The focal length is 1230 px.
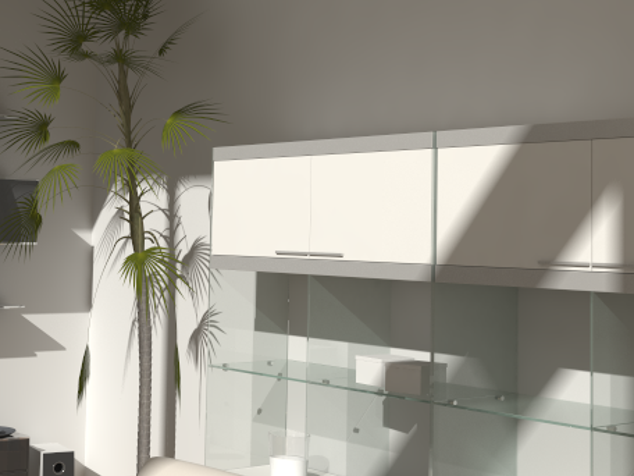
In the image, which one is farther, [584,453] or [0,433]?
[0,433]

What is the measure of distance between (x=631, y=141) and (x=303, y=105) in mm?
1934

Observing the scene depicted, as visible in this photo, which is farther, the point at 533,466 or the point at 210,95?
the point at 210,95

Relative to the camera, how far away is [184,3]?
5.72m

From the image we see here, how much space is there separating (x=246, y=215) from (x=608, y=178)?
5.40 ft

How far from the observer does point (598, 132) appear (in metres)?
3.43

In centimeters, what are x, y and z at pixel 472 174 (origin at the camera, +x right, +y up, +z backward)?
(47, 20, -379)

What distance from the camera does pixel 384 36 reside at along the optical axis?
468 cm

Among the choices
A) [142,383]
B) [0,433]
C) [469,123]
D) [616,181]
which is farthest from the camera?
[0,433]

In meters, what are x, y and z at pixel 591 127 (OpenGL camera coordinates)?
(0.77, 0.31, -3.45)

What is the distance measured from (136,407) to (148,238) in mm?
950

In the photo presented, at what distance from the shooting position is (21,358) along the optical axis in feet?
20.0

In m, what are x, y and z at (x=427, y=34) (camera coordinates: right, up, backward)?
(0.41, 0.75, -4.50)

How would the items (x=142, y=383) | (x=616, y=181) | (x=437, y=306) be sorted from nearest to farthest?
(x=616, y=181) → (x=437, y=306) → (x=142, y=383)

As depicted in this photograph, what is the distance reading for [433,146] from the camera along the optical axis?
3917mm

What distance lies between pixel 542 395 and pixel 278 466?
1.10 meters

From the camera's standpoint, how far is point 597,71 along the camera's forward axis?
3.92 meters

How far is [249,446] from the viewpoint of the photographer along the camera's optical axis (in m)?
4.98

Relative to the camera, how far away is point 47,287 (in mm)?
6174

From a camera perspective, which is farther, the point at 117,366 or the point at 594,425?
the point at 117,366

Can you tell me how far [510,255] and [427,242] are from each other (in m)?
0.34

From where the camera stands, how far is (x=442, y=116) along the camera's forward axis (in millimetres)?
4439

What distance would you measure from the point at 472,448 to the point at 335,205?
3.04 feet
